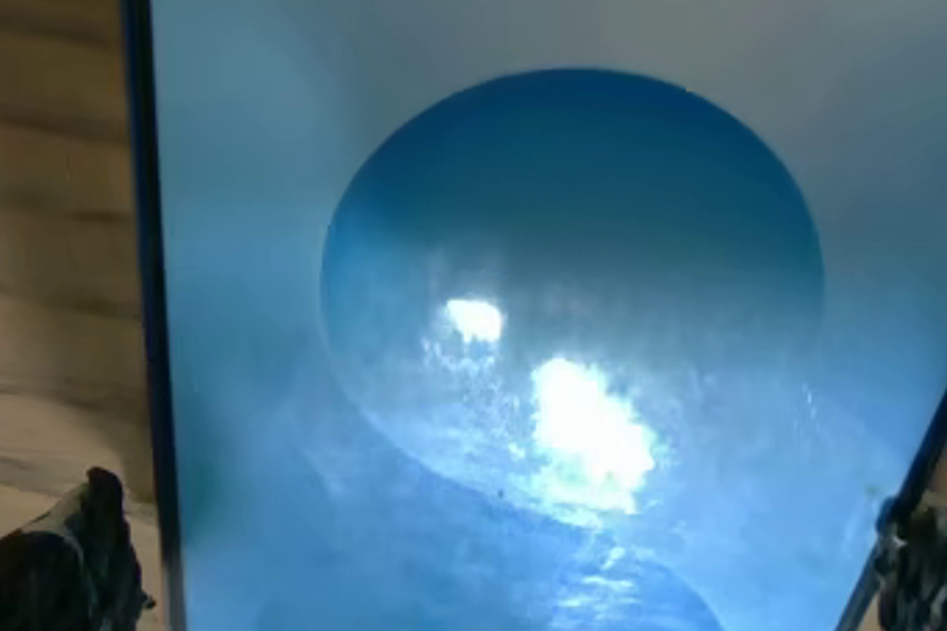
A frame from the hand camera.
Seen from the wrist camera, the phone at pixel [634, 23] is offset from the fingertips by 0.4 inches to the right.
